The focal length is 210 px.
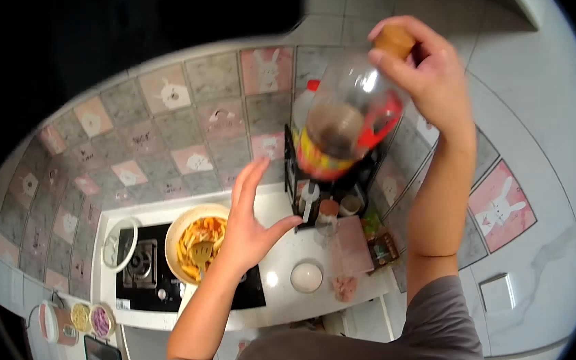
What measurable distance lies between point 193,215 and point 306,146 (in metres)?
0.616

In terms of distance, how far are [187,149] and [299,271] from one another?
59.6cm

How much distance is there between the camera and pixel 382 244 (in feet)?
2.344

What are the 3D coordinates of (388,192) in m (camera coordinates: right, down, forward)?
(0.353, 0.044, 0.681)

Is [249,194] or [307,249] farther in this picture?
[307,249]

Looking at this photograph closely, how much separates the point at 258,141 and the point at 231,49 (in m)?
0.342

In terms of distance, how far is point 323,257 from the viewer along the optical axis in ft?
2.529

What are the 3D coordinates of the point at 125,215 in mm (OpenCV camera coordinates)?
(-838, 181, 831)

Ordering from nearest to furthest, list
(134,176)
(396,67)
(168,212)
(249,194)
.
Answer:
(396,67)
(249,194)
(134,176)
(168,212)

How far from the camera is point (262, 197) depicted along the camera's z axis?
3.093 feet

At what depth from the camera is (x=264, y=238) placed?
0.279 m

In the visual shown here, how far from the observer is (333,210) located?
2.682ft

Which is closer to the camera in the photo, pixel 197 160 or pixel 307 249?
pixel 197 160

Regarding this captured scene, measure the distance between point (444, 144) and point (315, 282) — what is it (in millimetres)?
641

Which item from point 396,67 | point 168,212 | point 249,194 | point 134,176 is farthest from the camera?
point 168,212

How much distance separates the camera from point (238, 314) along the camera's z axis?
2.098ft

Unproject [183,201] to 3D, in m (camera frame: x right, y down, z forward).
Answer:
(-0.493, 0.101, 0.902)

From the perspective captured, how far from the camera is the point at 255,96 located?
0.587m

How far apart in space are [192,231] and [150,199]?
32.9 cm

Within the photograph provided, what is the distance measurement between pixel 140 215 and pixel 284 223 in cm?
91.5

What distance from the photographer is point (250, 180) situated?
27.6 cm

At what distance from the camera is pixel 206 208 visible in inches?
30.10
